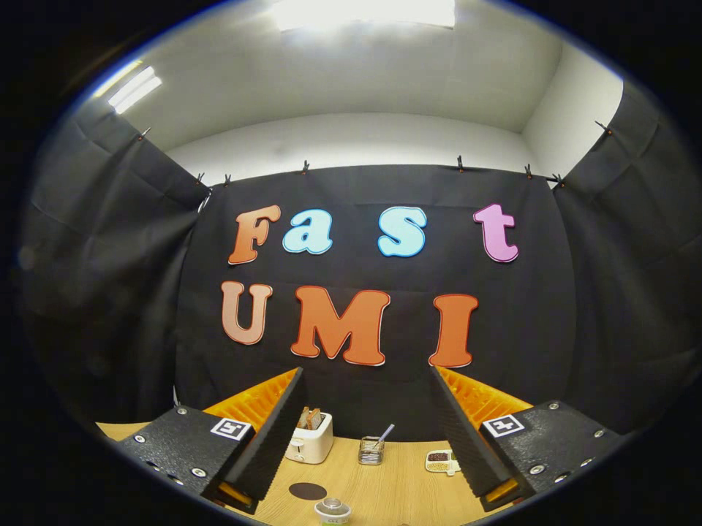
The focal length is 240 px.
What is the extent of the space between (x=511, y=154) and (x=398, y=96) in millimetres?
1153

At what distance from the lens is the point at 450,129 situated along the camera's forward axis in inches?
65.82

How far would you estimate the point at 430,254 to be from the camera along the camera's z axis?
0.805 m

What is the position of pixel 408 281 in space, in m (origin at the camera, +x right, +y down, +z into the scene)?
(0.192, 0.071, 0.786)

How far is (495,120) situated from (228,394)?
303.9 cm

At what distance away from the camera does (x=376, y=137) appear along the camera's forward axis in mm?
1732

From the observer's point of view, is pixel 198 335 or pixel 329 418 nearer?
pixel 329 418

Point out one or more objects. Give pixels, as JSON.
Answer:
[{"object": "bottle", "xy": [333, 510]}, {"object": "dark round coaster", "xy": [308, 491]}]

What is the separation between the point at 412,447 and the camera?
0.567m

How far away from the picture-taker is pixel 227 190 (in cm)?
128.9

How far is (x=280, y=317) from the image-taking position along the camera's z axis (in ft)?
2.802

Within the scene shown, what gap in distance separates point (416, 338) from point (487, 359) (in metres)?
0.262

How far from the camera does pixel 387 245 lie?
85.4 cm

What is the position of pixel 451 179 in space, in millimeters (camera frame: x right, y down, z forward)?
(427, -422, 916)

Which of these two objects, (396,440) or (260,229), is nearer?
(396,440)

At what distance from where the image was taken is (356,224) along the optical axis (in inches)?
36.31

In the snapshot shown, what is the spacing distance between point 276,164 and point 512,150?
2.061m

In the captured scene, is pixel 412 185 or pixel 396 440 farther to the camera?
pixel 412 185
